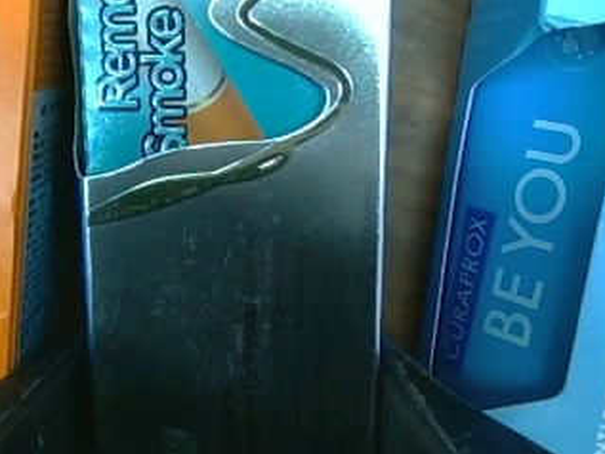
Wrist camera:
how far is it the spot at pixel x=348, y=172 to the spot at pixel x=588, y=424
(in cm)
About 6 cm

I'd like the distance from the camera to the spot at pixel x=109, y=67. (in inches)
About 4 in

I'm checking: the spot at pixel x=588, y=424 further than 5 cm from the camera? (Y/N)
Y

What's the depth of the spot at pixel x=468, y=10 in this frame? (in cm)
About 15 cm

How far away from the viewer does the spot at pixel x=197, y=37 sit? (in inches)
About 4 in

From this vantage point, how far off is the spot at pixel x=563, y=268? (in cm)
About 13 cm

